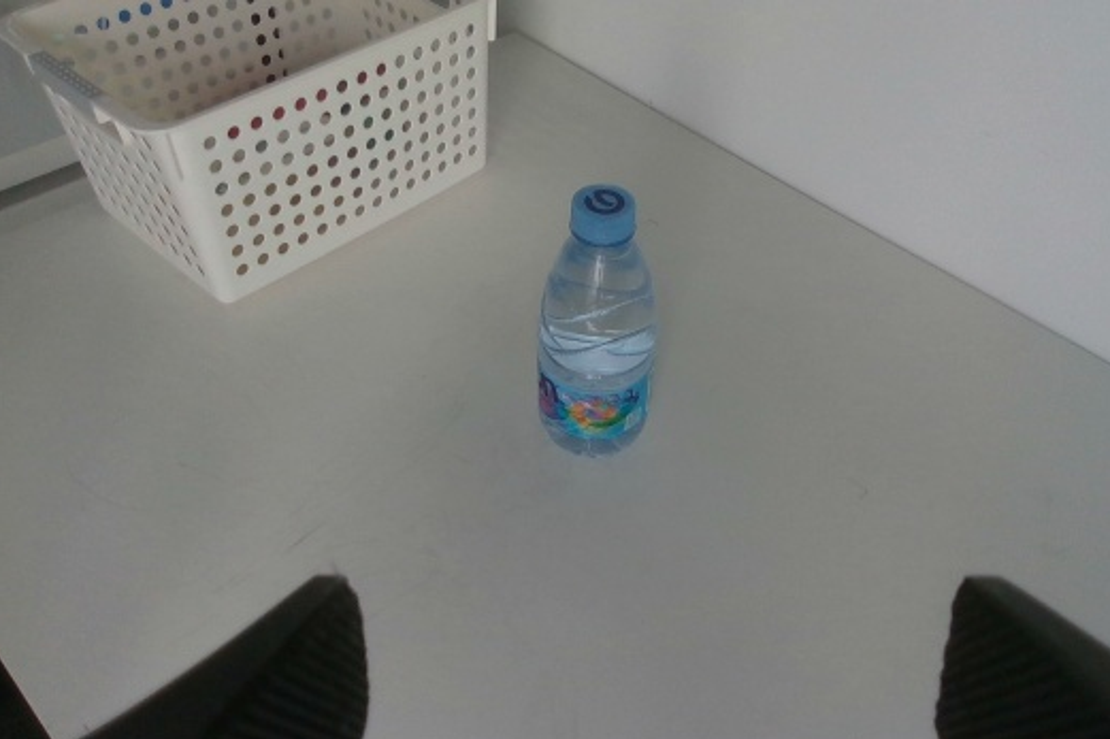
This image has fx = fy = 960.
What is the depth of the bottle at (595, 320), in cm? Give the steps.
Real size ≈ 5.7 cm
Endpoints: (542, 320), (655, 320)
Size in pixels = 655 - 542 = 113 px
Distance = focal length × real size / size in pixels = 960 × 5.7 / 113 = 48.4 cm
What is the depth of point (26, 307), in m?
0.62
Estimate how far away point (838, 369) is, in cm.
62.1
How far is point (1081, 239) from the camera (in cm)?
60.4
